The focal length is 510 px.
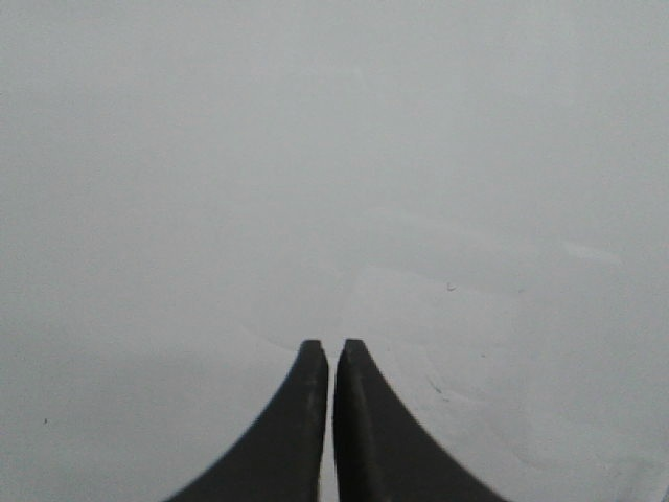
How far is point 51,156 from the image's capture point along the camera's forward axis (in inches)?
8.45

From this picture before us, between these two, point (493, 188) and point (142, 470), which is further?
point (142, 470)

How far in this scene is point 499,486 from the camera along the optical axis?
25.6 centimetres

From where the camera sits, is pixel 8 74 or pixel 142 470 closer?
pixel 8 74

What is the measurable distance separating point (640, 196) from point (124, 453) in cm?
25.8

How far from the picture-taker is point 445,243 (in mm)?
224

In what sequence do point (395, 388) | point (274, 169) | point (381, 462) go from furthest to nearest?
point (395, 388), point (274, 169), point (381, 462)

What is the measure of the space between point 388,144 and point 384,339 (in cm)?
8.8

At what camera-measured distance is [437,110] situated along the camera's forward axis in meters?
0.21

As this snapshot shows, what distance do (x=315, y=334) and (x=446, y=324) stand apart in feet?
0.20

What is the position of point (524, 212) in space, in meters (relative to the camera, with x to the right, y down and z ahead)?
(0.081, -0.007, 0.221)

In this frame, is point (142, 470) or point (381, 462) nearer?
point (381, 462)

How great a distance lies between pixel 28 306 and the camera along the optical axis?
224mm

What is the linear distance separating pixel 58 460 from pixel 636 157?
0.29 m

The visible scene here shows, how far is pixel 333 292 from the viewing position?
0.23 m

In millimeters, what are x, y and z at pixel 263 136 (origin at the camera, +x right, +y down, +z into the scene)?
(-29, -39, 212)

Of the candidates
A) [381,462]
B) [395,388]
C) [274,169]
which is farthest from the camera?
[395,388]

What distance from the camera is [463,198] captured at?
219 mm

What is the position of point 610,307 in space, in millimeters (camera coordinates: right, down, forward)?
(123, 35, 232)

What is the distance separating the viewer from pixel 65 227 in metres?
0.22

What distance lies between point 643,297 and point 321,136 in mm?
159

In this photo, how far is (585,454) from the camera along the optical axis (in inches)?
9.90

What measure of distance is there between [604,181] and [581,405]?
0.348ft
